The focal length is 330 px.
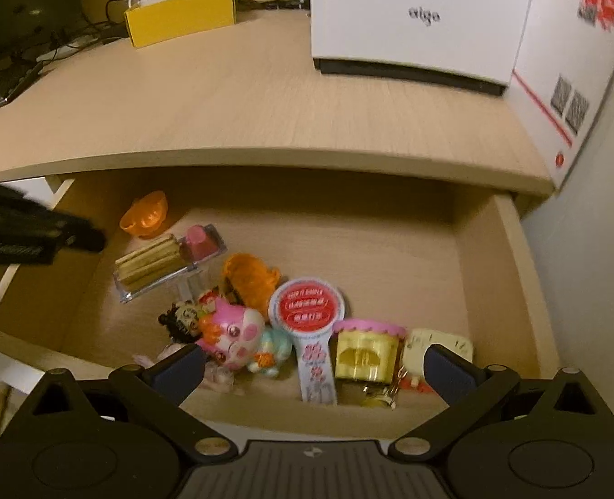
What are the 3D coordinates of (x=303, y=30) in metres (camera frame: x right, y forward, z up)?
(-0.006, 0.446, 0.343)

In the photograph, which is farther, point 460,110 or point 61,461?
point 460,110

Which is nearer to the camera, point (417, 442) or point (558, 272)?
point (417, 442)

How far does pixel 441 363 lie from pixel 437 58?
29.1 centimetres

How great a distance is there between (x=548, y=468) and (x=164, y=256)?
0.916 ft

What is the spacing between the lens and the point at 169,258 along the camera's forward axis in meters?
0.263

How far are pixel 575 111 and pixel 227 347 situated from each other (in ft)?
0.960

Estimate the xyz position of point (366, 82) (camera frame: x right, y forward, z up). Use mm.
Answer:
(58, 297, 164)

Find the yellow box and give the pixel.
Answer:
(179, 15)

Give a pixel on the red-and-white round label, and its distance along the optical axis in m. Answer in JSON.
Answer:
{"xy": [307, 308], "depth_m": 0.238}

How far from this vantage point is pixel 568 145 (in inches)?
6.98

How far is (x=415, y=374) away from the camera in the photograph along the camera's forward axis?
0.208 metres

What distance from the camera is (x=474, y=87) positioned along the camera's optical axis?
28.7 cm

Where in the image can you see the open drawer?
(504, 251)

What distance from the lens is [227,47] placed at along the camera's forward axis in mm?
405

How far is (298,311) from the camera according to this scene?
0.776 feet

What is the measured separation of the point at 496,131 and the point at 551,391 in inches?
9.72

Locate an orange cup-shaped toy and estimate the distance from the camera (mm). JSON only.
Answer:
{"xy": [145, 217], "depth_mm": 307}

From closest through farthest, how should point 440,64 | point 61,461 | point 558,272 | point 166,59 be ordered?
point 61,461 → point 558,272 → point 440,64 → point 166,59

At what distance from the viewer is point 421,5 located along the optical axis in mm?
231

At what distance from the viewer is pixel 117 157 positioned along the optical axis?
24.0cm
